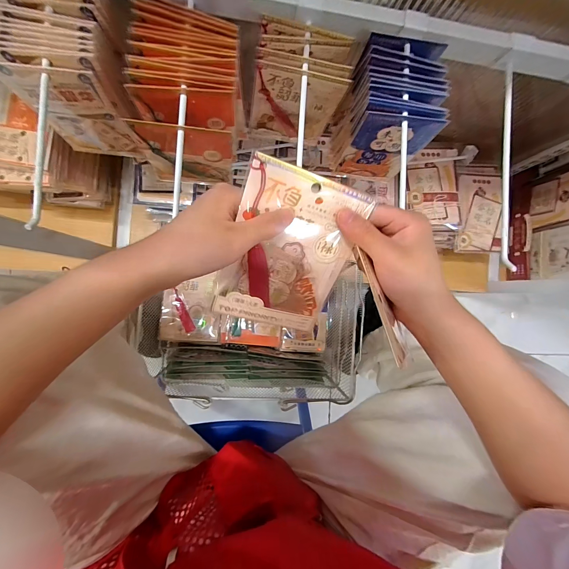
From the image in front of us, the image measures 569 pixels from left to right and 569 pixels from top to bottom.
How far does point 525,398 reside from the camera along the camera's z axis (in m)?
0.207

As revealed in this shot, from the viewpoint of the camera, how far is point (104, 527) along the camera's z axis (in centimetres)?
27.3

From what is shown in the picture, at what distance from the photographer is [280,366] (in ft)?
1.688

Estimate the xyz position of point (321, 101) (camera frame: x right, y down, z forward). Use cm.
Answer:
(4.3, -21.2, 32.2)

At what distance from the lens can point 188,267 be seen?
0.600 ft

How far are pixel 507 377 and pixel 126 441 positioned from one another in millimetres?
363

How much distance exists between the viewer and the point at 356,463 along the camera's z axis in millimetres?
340

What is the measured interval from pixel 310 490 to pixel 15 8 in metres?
0.576

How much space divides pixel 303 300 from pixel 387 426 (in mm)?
220

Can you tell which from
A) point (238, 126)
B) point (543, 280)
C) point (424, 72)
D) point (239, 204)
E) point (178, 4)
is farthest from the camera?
point (543, 280)

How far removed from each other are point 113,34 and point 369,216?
324 millimetres

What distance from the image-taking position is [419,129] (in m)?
0.315

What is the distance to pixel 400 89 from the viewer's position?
0.993 feet

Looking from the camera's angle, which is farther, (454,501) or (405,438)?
(405,438)

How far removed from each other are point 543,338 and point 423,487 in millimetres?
819

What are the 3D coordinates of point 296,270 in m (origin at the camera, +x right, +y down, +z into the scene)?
(0.010, -0.012, 0.238)

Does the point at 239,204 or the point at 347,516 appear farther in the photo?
the point at 347,516

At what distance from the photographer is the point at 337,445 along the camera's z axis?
37.1cm

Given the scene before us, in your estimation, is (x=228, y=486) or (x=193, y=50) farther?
(x=228, y=486)

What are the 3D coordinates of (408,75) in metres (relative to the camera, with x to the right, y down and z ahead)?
(0.136, -0.229, 0.304)

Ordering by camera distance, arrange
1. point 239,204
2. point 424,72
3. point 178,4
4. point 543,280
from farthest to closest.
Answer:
point 543,280 > point 424,72 > point 178,4 > point 239,204

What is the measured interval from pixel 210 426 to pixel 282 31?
0.539 m

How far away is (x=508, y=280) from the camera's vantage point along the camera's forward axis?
0.672 m
